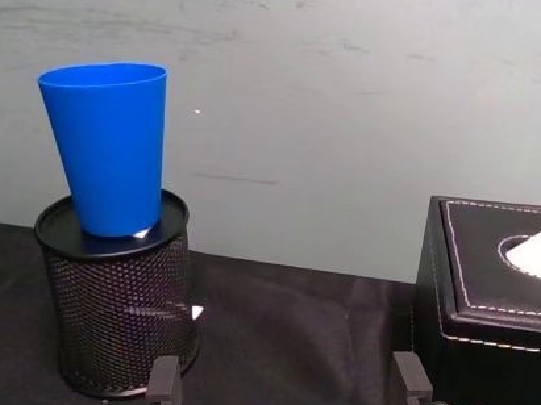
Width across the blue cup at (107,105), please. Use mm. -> Roughly 50 mm.
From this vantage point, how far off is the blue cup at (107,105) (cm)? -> Approximately 23.3 cm.
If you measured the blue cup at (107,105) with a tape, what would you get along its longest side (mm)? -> I'd say 93 mm.
